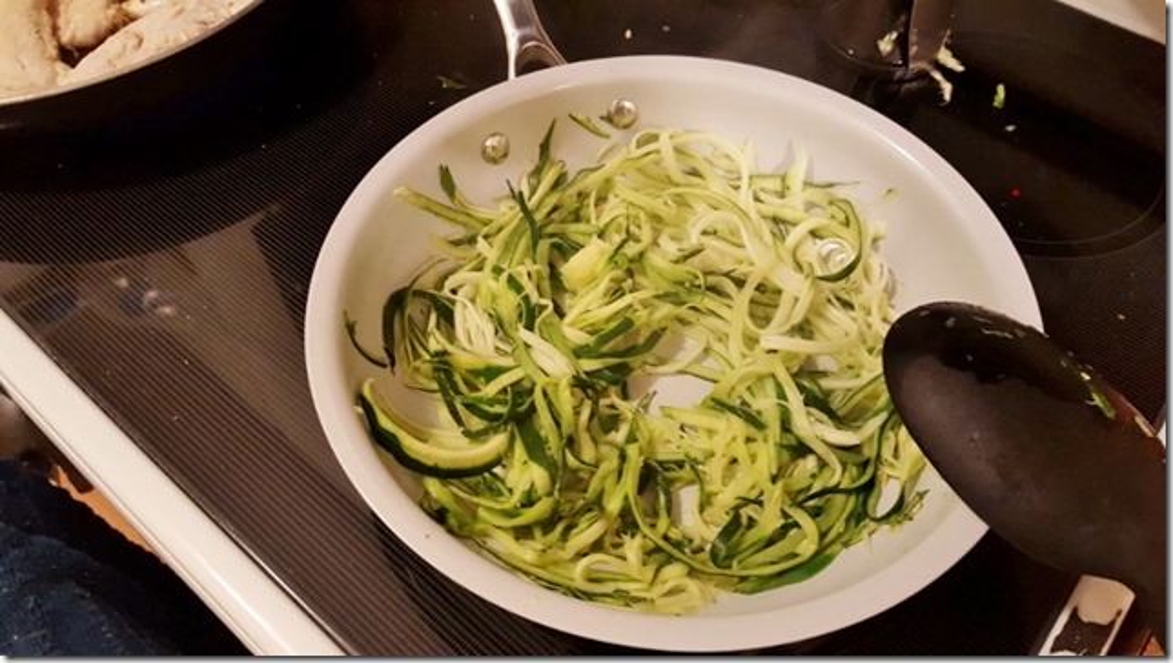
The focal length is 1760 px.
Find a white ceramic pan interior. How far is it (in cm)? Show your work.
Pixel: (694, 101)
Edge pixels: (317, 275), (1039, 325)
Span in the image = sqrt((1039 - 317)^2 + (325 - 275)^2) = 724 px
Physical span ≈ 25.5 cm
Depth = focal length * physical span / span in the image = 1760 * 25.5 / 724 = 62.0 cm
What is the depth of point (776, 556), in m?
0.565
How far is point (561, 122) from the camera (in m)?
0.666
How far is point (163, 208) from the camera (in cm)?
66.9
